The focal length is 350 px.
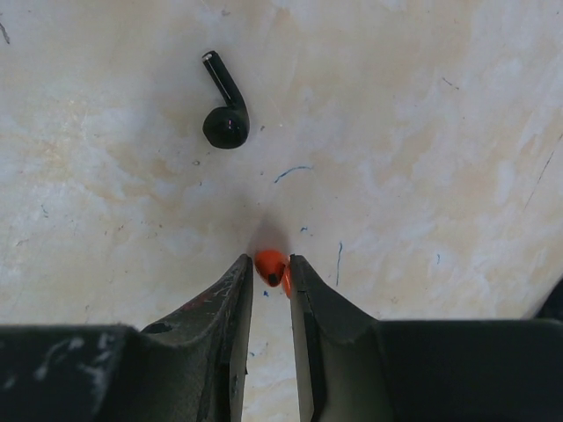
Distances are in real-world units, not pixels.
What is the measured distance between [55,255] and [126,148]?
0.047 m

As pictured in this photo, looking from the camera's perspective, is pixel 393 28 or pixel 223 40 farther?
pixel 393 28

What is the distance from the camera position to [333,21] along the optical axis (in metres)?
0.131

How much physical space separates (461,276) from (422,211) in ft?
0.202

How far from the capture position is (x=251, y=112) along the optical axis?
5.15 inches

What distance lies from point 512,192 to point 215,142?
17.7cm

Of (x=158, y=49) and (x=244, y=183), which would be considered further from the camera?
(x=244, y=183)

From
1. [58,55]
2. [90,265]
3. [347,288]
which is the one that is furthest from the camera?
[347,288]

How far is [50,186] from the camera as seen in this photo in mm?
115

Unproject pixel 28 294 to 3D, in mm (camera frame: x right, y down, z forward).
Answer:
(-92, 29, 124)

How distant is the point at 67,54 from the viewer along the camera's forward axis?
0.344 feet

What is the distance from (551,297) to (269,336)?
0.221 metres

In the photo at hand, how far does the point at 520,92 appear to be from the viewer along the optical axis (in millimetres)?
176

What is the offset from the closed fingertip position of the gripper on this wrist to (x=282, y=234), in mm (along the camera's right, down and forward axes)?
(4, -11, 5)

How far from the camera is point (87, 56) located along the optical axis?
10.7cm

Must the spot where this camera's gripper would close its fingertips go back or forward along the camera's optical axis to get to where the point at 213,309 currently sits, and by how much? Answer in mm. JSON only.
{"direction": "back", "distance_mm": 63}

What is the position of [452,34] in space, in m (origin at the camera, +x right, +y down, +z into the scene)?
(0.076, -0.079, 0.151)

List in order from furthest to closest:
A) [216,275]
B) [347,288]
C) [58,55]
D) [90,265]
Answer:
[347,288]
[216,275]
[90,265]
[58,55]

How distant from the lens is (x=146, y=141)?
0.398 ft

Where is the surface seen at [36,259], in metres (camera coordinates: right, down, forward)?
(-0.087, 0.016, 0.121)

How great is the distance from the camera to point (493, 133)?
0.179 metres

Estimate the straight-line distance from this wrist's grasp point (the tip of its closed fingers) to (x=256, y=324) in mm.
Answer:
38

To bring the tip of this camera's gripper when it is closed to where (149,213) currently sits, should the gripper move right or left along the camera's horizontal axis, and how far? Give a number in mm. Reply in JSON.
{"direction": "left", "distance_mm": 46}

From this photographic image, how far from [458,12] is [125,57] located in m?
0.138

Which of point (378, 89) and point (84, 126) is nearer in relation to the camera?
point (84, 126)

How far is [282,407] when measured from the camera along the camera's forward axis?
0.192 m

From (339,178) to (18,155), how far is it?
120 mm
